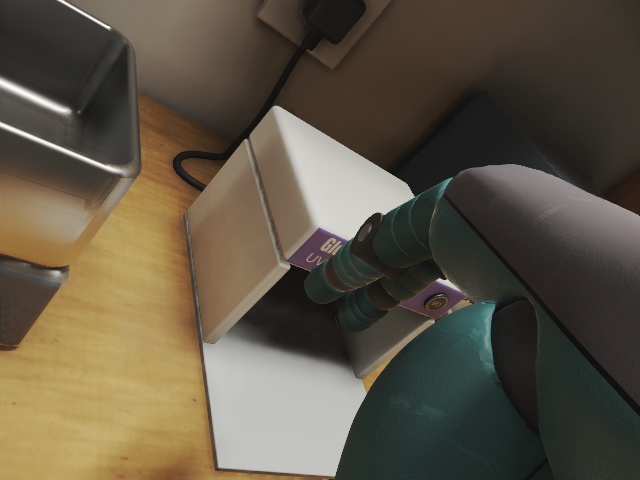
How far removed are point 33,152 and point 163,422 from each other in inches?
5.65

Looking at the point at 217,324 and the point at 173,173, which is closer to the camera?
the point at 217,324

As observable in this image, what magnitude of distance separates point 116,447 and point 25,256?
3.63 inches

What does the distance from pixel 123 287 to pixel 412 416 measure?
24.3cm

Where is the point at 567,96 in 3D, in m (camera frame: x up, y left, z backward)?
(0.153, -0.264, -0.577)

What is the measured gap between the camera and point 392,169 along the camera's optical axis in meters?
0.588

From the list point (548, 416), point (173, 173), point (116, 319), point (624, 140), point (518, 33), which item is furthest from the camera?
point (624, 140)

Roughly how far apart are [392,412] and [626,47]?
597 millimetres

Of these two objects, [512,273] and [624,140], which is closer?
[512,273]

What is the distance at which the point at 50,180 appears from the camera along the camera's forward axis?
174mm

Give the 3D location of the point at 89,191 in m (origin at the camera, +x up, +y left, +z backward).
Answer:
(0.016, 0.077, -0.181)

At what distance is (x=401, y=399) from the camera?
0.084 metres

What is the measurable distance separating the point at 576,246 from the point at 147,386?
22.9cm

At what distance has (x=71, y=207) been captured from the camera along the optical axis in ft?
0.602

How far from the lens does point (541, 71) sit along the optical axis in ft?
1.787

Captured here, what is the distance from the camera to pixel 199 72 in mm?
453

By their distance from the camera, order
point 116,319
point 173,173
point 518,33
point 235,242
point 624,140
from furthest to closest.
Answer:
point 624,140, point 518,33, point 173,173, point 235,242, point 116,319

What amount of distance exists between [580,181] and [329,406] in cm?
38.4

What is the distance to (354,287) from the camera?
0.187 metres

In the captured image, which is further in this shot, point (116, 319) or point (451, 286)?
point (451, 286)

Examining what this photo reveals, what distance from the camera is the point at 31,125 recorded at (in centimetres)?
24.5

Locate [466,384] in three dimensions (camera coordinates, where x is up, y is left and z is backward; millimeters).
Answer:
(-21, -21, -78)

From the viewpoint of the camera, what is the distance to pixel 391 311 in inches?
14.52
